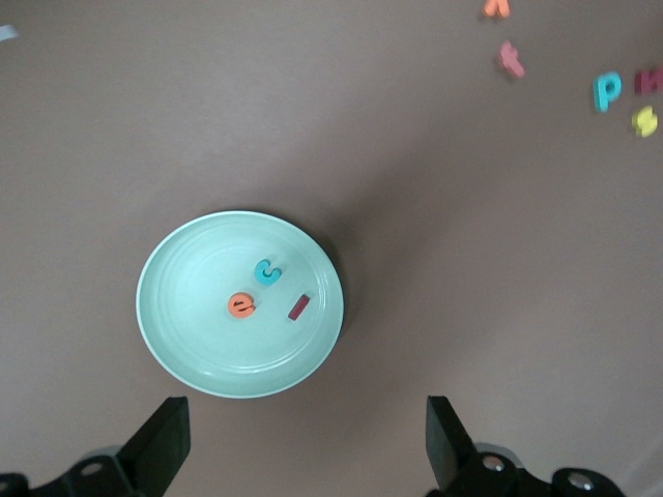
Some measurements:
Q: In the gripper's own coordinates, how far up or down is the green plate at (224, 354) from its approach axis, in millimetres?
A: Shift 66 mm down.
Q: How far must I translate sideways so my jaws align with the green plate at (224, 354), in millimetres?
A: Looks like 105 mm to the left.
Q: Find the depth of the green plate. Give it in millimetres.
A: 418 mm or so.
